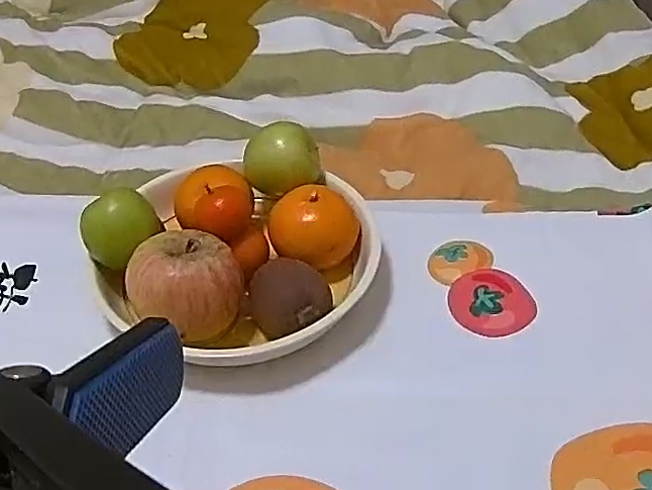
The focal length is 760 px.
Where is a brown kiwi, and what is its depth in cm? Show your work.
Location: (289, 296)
Endpoints: (248, 314), (322, 277)
Apparent size = √((322 − 248)² + (314 − 277)²) = 83 px
True size ≈ 5.2 cm
Depth = focal length × true size / apparent size = 760 × 5.2 / 83 = 47.6 cm
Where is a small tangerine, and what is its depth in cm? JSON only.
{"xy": [248, 249], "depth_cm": 48.4}
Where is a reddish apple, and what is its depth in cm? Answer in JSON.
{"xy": [183, 286], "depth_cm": 41.6}
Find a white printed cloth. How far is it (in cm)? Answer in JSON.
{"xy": [428, 395], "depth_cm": 43.3}
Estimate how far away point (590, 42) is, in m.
1.152
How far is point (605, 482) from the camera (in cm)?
38.1
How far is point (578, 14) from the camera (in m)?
1.180
